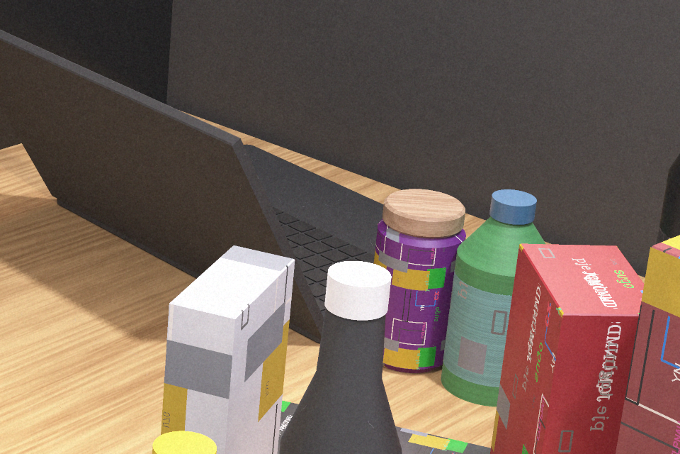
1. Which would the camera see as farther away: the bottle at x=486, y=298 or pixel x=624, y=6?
pixel x=624, y=6
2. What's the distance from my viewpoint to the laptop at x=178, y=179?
131 cm
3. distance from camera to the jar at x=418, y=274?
128 cm
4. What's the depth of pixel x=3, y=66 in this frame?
140 cm
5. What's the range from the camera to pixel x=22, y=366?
127 cm
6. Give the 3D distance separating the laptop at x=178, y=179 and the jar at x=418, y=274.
18 cm
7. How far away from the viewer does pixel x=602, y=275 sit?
106 cm
